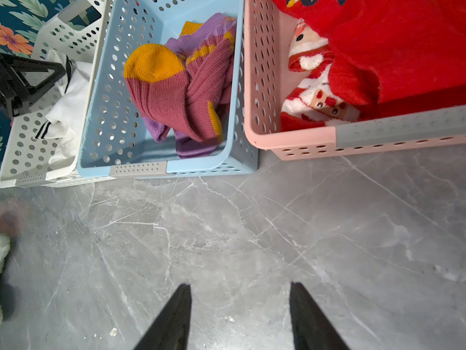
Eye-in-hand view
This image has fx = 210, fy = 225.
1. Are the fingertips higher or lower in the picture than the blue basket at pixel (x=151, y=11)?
lower
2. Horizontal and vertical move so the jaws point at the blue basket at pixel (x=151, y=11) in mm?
left by 142, up by 153
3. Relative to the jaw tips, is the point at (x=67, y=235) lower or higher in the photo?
higher
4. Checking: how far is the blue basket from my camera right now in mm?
356
